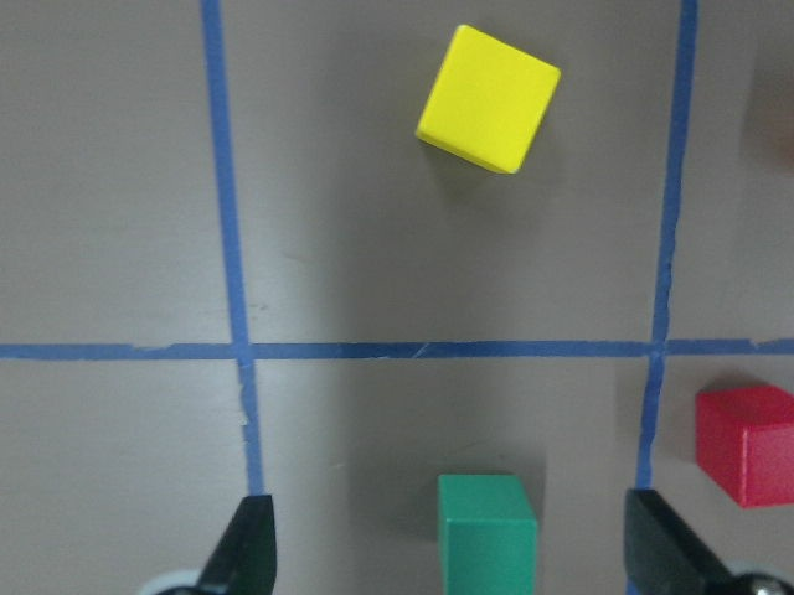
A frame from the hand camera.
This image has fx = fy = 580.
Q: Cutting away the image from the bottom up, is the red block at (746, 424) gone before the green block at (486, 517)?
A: no
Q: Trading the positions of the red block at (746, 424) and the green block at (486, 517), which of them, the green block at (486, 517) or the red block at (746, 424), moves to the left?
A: the red block
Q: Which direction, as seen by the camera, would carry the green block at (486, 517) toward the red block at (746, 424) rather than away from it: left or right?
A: right
